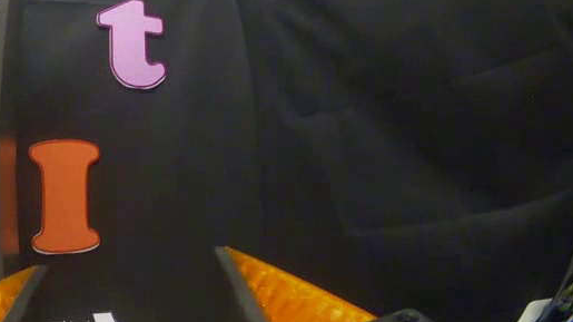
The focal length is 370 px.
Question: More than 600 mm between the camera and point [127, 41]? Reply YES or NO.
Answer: YES

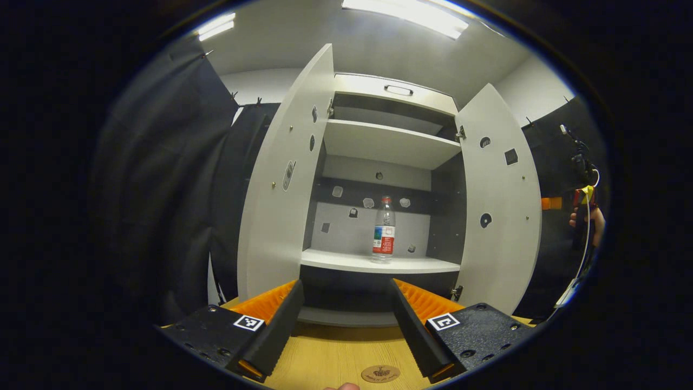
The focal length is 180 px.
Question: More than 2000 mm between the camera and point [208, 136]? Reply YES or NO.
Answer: NO

